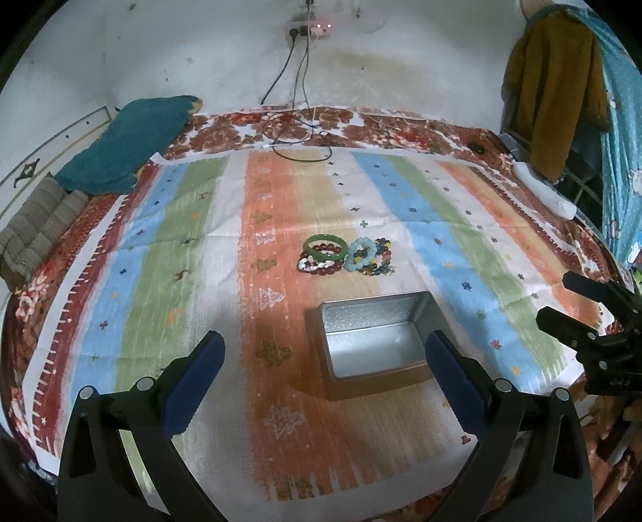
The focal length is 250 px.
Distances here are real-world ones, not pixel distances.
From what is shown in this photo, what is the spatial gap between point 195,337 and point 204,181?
434 mm

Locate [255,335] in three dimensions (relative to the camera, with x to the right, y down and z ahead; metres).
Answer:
(-0.085, 0.086, 0.285)

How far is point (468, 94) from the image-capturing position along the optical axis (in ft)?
2.962

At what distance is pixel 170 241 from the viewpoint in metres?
0.389

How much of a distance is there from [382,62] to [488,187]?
27.72 inches

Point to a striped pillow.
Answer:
(36, 237)

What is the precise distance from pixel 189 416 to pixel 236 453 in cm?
18.0

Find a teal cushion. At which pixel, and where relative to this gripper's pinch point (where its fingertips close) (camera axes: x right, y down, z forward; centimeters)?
(129, 145), offset (-63.0, -41.9, 40.1)

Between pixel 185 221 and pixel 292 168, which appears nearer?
pixel 185 221

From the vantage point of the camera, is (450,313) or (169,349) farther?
(450,313)

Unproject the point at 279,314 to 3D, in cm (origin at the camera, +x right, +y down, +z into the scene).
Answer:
(-6.1, 6.4, 31.4)

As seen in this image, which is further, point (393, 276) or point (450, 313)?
point (393, 276)

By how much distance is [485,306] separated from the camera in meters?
0.352

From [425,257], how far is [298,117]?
2.612ft

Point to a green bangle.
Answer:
[325,246]

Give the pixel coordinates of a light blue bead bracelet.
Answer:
[361,254]

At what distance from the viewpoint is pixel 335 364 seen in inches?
10.78

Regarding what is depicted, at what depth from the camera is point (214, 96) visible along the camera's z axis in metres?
0.808

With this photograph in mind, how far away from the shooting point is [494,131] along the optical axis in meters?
1.058

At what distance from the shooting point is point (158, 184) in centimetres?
53.6

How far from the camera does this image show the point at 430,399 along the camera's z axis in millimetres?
242
